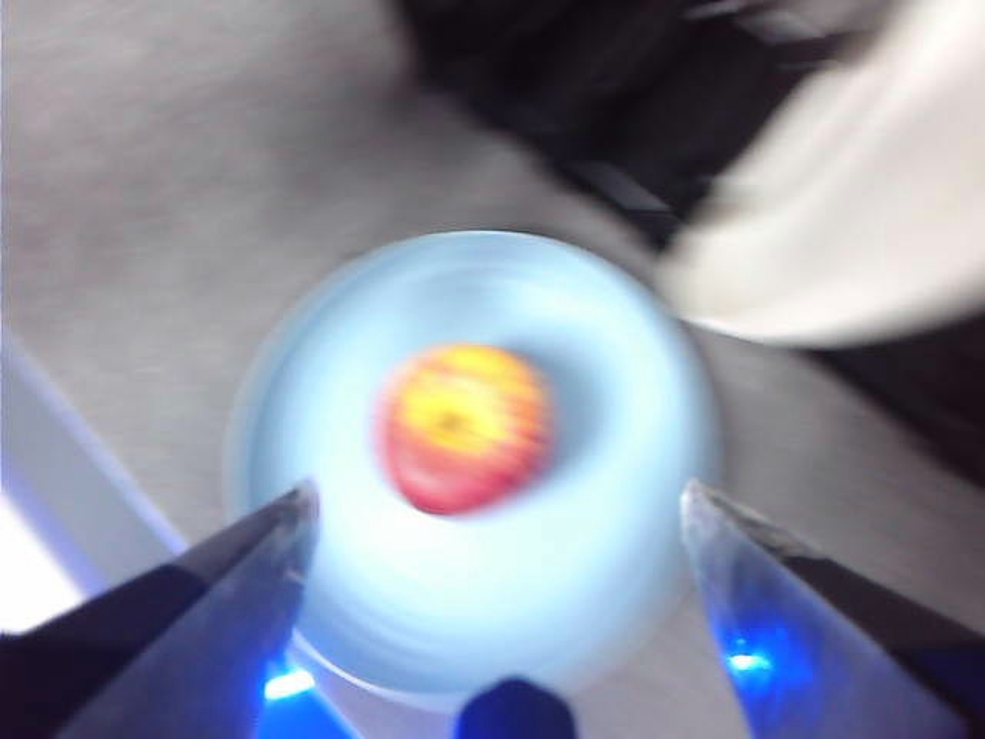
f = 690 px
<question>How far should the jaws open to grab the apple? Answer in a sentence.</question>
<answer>The apple has a width of 6.5 cm.</answer>
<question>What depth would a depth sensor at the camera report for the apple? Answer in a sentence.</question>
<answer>The image puts the apple at a depth of 25.1 cm.</answer>
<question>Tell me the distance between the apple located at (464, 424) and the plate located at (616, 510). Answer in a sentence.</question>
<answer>The distance of the apple from the plate is about 8.8 cm.</answer>
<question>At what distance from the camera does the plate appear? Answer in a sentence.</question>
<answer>From the viewpoint of this photo, the plate is 29.7 cm away.</answer>
